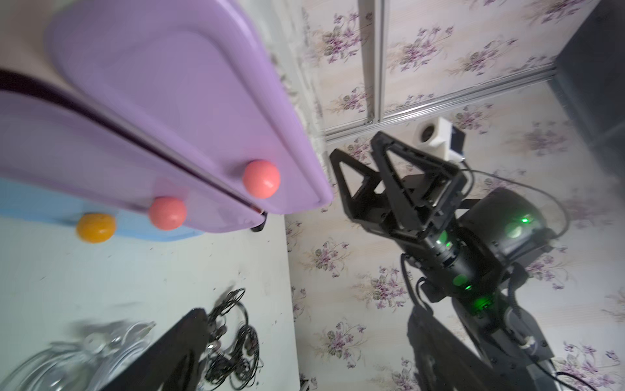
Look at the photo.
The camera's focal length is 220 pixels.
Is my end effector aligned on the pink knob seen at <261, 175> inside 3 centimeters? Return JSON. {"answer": false}
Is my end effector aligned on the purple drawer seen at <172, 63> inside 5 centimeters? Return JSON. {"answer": false}
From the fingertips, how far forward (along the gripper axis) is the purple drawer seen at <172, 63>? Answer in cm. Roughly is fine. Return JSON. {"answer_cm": 2}
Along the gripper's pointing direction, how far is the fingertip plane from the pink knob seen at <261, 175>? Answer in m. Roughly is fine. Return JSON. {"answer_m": 0.06}
